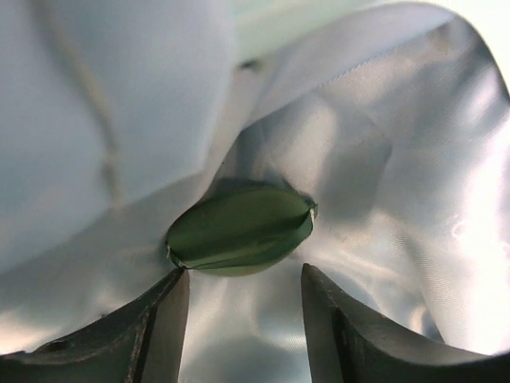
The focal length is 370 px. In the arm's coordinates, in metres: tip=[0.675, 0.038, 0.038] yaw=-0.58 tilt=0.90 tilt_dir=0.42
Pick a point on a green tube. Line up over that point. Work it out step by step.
Green tube: pixel (241, 229)
Spot straight below the gripper: (243, 276)
Offset right in the picture: about -0.011 m
Offset up in the picture: about 0.022 m
Picture right, in the arm's axes = (cos(yaw), sin(yaw)) = (cos(-0.58), sin(-0.58)) = (0.836, -0.548)
Picture up, in the arm's axes = (-sin(yaw), cos(yaw)) = (0.548, 0.836)
Move = offset right * picture right + offset up * picture up = -0.011 * (0.836, -0.548) + 0.022 * (0.548, 0.836) = (0.003, 0.024) m
Goal = tip + move = (0.675, 0.038) + (0.003, 0.024) = (0.678, 0.062) m
Length of the move = sqrt(0.003^2 + 0.024^2) = 0.024 m
Lined up already (within 0.02 m)? 0.024 >= 0.02, so no
